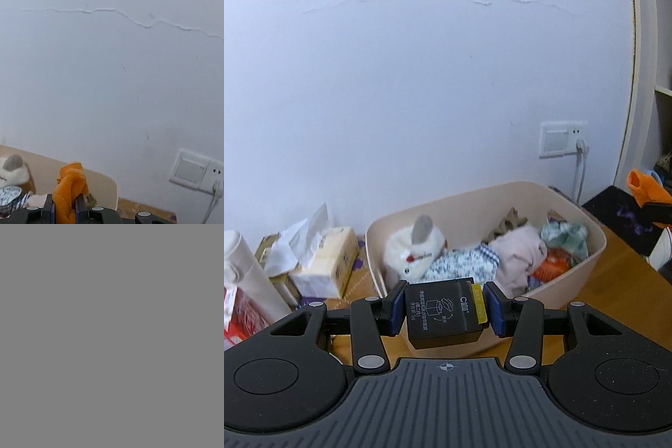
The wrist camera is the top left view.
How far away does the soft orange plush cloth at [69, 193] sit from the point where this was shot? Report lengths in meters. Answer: Depth: 0.109m.
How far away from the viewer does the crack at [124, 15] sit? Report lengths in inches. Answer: Roughly 18.2in.
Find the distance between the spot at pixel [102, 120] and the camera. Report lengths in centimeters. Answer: 50.6cm, roughly.
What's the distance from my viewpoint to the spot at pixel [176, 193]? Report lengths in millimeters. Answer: Roughly 510mm.
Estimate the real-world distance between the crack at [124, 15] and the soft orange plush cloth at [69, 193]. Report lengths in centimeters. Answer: ~45.1cm
